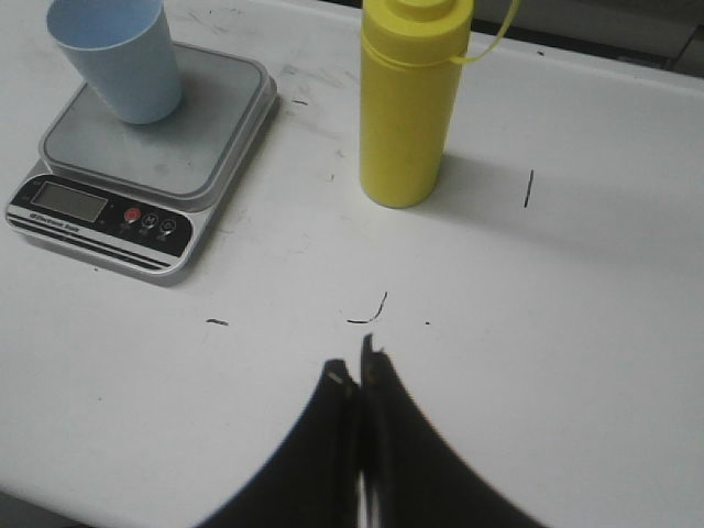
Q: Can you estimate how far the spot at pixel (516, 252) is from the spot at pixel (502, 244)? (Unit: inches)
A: 0.5 inches
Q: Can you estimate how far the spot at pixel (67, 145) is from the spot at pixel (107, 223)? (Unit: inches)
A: 2.8 inches
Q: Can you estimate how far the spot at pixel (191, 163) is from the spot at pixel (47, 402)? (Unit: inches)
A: 7.4 inches
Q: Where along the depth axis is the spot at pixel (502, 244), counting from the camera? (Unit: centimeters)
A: 41.2 centimeters
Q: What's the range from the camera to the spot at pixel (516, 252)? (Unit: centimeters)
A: 40.9 centimeters
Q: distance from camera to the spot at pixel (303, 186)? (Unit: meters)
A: 0.436 meters
